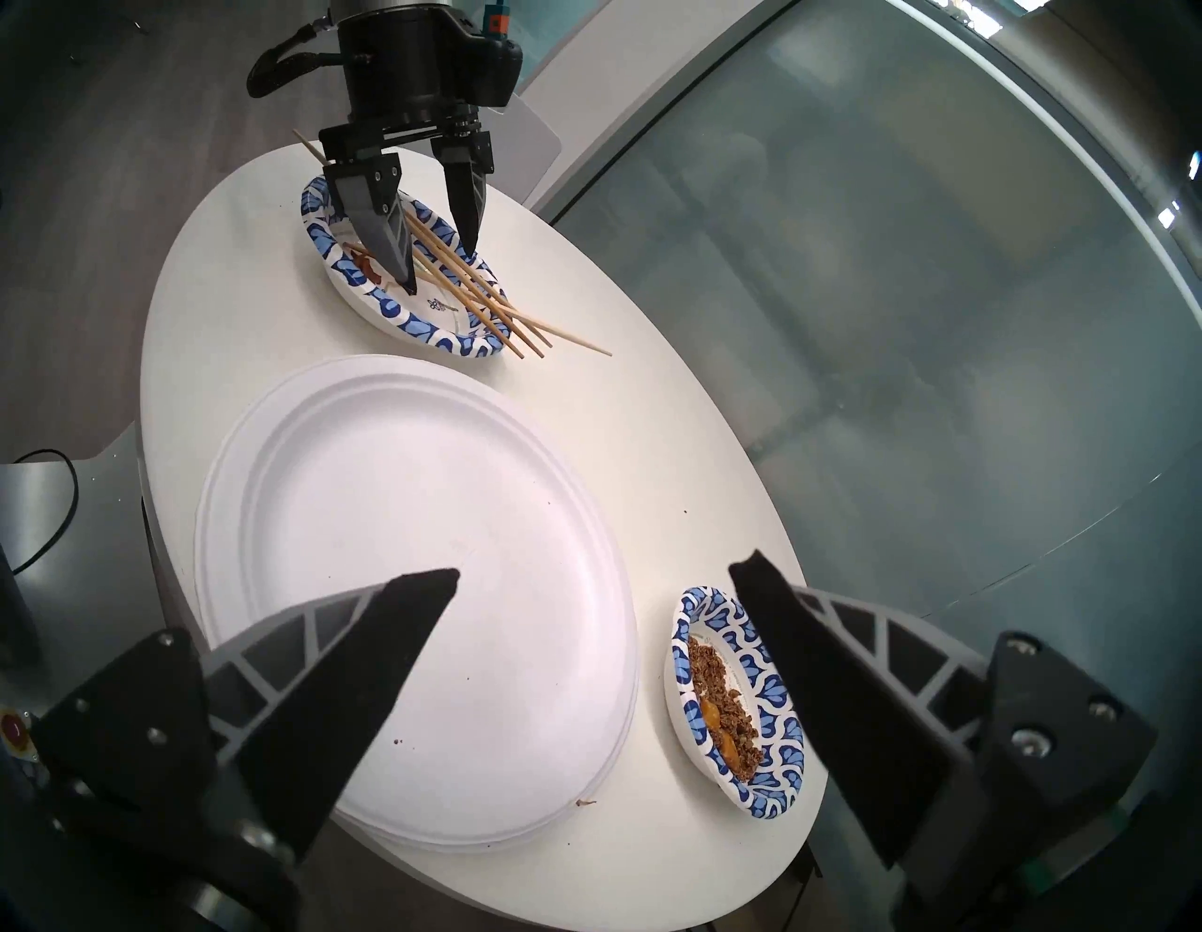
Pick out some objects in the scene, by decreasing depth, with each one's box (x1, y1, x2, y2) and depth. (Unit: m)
1. blue patterned paper bowl: [664, 587, 804, 819]; 0.394 m
2. blue patterned paper bowl: [300, 176, 504, 357]; 0.375 m
3. brown crumbly food: [689, 637, 762, 782]; 0.346 m
4. white round plate: [195, 356, 638, 850]; 0.229 m

